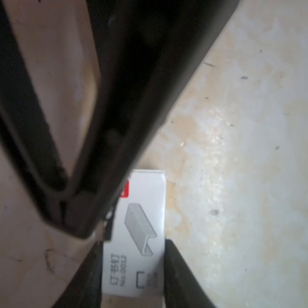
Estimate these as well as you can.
Is the box at (x=138, y=210) inside 6 cm of the manipulator's finger tips? Reply YES or NO.
YES

